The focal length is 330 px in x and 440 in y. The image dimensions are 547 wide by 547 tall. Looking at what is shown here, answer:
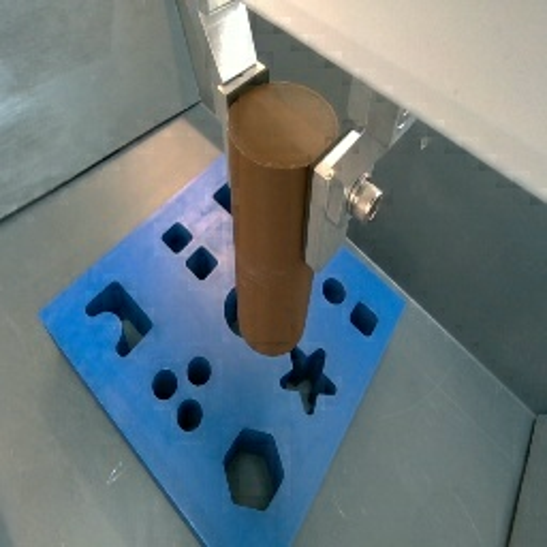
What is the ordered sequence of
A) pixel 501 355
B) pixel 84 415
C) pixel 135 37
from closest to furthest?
pixel 84 415
pixel 501 355
pixel 135 37

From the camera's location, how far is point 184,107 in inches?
18.81

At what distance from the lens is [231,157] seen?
115mm

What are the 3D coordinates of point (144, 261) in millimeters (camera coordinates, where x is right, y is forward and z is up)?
(-110, 298, 8)

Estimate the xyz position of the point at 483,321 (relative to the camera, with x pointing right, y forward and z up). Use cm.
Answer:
(22.7, 34.7, -3.8)

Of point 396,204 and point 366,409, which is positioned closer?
point 366,409

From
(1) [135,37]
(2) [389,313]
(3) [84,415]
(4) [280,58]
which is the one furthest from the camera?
(1) [135,37]

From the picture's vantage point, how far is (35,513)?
246mm

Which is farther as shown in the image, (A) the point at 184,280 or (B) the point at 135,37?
(B) the point at 135,37

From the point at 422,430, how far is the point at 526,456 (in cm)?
10.6

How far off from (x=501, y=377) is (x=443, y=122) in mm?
369

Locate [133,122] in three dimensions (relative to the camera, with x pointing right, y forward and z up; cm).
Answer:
(-17.5, 43.4, 14.8)

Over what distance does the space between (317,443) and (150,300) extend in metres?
0.160

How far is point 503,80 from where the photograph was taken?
6.2 cm

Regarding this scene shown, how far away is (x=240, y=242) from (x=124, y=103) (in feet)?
1.223

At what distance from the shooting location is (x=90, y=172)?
0.404 meters

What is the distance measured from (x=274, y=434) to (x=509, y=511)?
228 millimetres

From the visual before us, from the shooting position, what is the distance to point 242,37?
122mm

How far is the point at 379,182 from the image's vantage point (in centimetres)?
37.4

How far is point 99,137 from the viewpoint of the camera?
40.9 cm

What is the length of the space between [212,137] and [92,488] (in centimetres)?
34.3

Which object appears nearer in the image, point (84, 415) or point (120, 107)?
point (84, 415)

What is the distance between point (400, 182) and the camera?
1.177 ft
